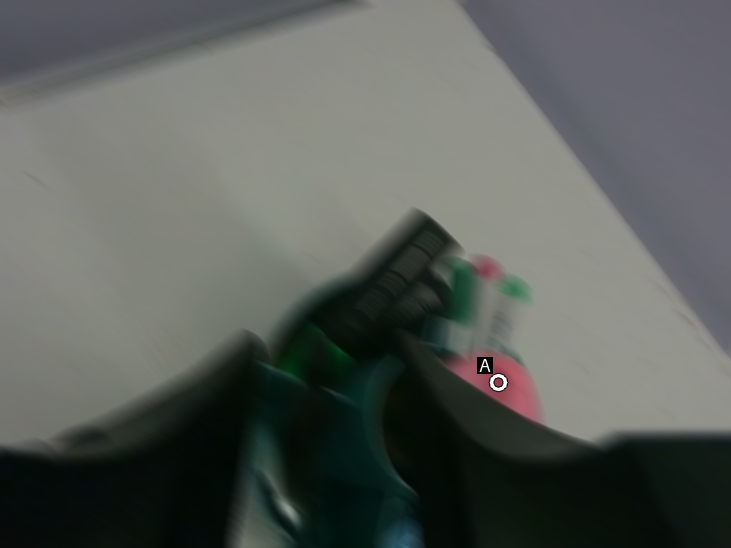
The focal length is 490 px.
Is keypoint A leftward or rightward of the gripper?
right

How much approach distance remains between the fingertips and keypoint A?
approx. 0.6 cm

